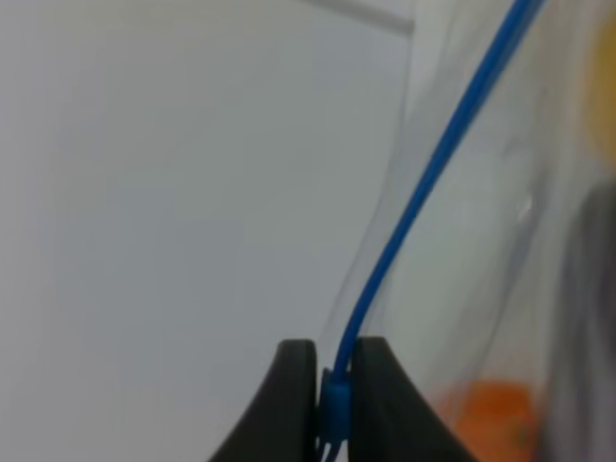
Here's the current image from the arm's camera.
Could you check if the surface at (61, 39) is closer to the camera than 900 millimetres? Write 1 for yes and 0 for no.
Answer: 1
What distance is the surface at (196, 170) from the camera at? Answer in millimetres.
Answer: ~397 millimetres.
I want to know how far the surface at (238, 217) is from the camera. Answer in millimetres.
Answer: ~402 millimetres.
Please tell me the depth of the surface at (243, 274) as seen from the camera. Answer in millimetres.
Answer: ~400 millimetres.
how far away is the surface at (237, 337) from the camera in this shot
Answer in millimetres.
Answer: ~397 millimetres.
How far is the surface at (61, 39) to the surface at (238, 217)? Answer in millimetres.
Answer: ~142 millimetres.
